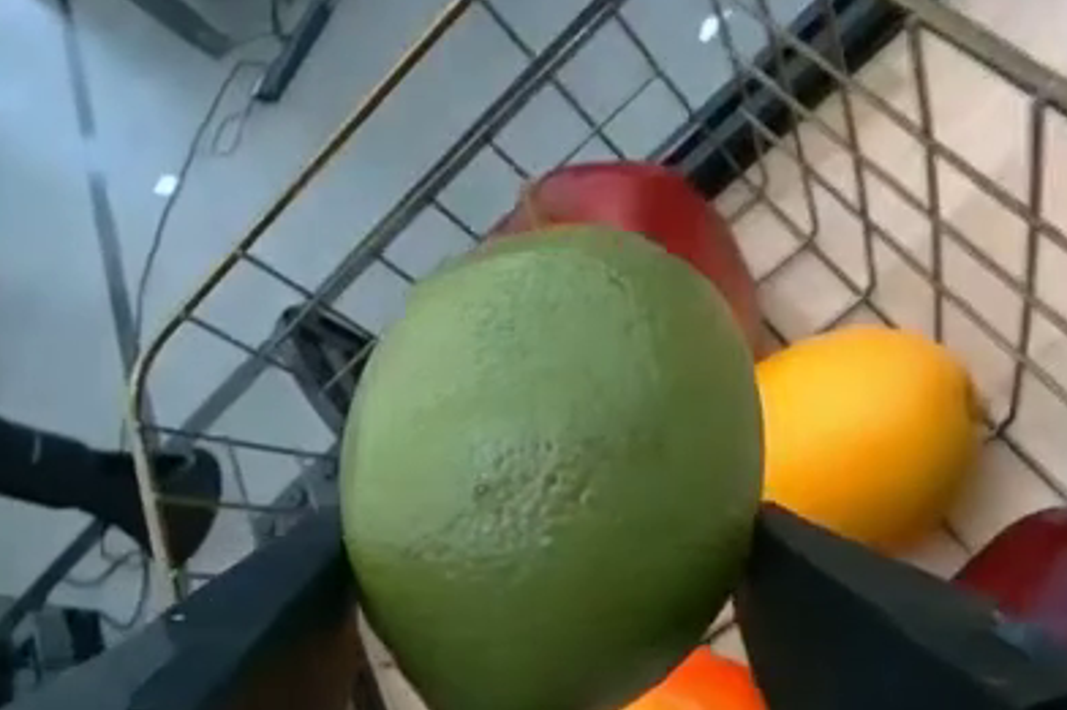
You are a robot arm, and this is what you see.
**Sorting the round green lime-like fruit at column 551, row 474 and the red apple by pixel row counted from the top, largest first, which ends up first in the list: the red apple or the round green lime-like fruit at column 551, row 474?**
The round green lime-like fruit.

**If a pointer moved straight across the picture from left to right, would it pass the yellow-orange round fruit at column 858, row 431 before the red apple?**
No.

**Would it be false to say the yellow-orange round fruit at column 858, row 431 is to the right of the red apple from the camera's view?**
No.

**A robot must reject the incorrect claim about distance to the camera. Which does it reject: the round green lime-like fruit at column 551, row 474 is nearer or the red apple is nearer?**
The red apple is nearer.

